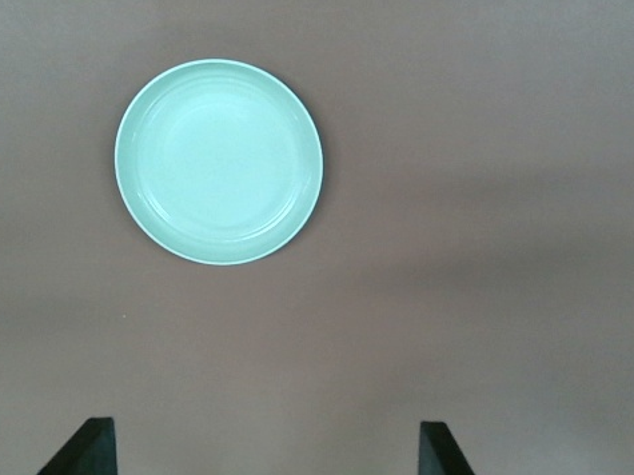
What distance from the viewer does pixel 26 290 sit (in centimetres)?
54.4

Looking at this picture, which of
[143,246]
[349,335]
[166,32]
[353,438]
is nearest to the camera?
[166,32]

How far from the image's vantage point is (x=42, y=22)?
1.540ft

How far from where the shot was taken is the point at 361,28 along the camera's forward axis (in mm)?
492

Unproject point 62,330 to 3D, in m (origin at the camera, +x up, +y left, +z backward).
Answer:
(-0.103, 0.282, -0.561)

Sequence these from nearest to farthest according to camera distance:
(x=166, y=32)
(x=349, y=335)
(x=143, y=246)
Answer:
1. (x=166, y=32)
2. (x=143, y=246)
3. (x=349, y=335)

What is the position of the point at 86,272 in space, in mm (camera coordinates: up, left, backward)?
(-38, 246, -544)

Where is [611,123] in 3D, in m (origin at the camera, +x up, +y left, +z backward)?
(0.118, -0.304, -0.537)

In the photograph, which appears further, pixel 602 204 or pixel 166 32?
pixel 602 204

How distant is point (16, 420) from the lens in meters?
0.590

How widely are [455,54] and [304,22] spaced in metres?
0.149

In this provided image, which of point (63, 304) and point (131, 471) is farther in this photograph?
point (131, 471)

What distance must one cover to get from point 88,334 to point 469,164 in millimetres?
450

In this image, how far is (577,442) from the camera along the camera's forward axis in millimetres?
656

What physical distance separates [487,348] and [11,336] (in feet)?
1.774

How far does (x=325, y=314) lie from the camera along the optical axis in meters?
0.577

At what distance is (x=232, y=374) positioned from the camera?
592mm

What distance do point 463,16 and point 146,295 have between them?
1.409 feet

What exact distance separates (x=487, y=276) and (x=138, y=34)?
43.8cm

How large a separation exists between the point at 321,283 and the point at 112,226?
22.7cm

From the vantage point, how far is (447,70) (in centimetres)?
50.9

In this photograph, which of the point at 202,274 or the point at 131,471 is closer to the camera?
the point at 202,274

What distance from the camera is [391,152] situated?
529mm
